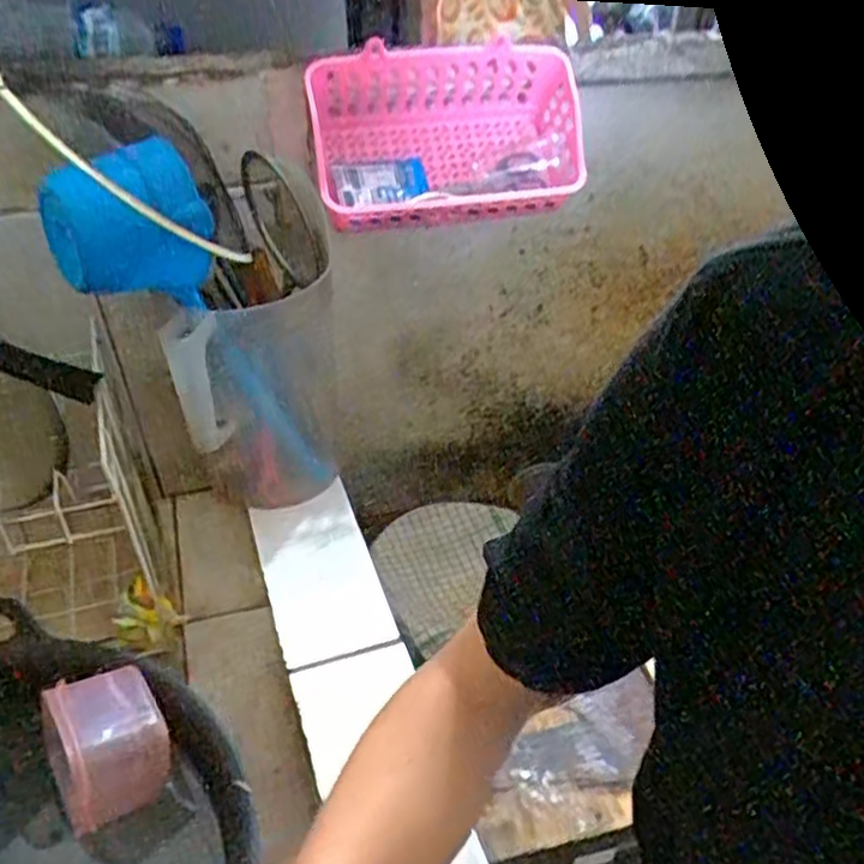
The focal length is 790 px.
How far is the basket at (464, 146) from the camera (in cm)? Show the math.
Edge pixels: (312, 134), (583, 134)
Actual size ≈ 27.3 cm
Size in pixels = 583 − 312 = 271 px
Distance = focal length × actual size / size in pixels = 790 × 27.3 / 271 = 79.6 cm
